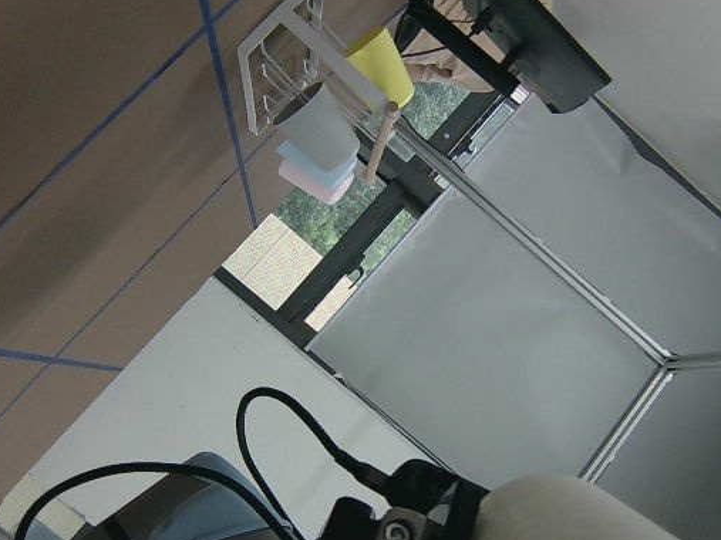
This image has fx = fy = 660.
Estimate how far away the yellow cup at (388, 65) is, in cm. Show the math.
Physical size ≈ 8.6 cm
Endpoints: (361, 38), (413, 90)
Size in the image = √((413 − 361)² + (90 − 38)²) = 74 px
Distance = focal length × physical size ÷ size in the image = 660 × 8.6 ÷ 74 = 76.7 cm
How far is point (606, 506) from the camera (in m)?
0.197
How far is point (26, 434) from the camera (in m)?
1.082
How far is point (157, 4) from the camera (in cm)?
53.6
